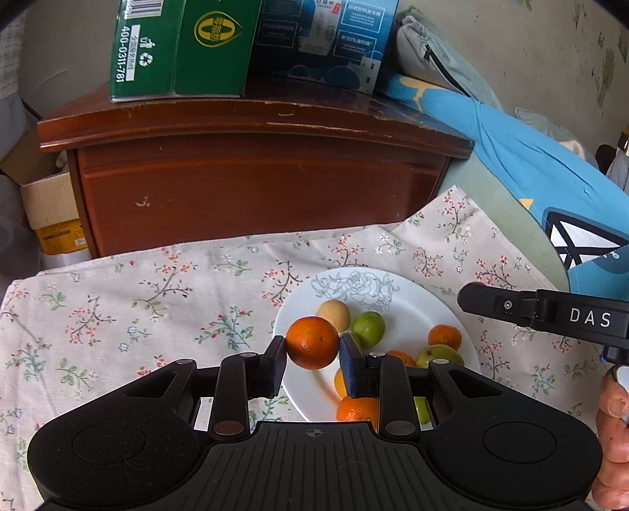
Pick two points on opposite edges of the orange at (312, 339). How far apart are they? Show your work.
Actual size ≈ 2.7 cm
Opposite edges: (312, 316), (312, 369)
Size in the image = 369 - 316 = 53 px
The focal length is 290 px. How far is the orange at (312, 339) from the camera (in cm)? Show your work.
Distance = focal length * actual size / size in the image = 290 * 2.7 / 53 = 14.8 cm
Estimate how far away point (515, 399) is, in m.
0.06
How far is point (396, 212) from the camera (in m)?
0.39
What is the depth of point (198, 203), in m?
0.27
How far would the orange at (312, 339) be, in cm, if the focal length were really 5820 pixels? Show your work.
Distance = focal length * actual size / size in the image = 5820 * 2.7 / 53 = 296.5 cm
